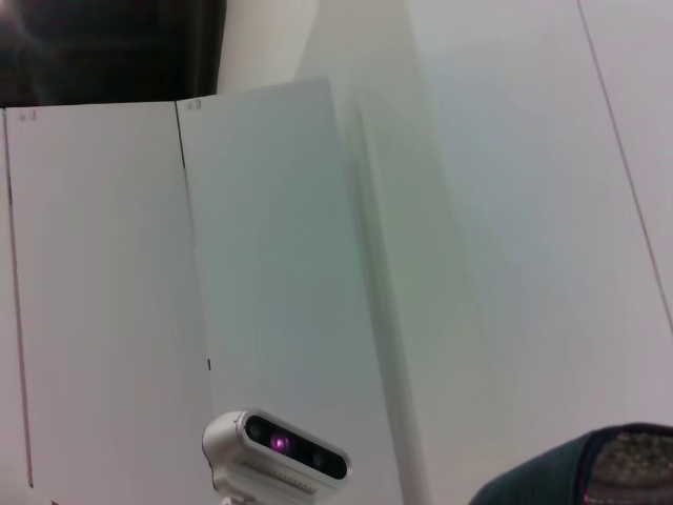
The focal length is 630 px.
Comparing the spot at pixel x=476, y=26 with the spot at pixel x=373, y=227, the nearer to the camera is the spot at pixel x=476, y=26.
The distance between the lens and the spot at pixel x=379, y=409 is 1.37 metres.
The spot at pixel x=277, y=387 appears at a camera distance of 1.38 metres.
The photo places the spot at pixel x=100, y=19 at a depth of 3.91 metres.
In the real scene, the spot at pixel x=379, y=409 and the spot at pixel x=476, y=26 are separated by 0.82 metres, point to point.
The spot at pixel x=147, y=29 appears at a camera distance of 4.05 metres.
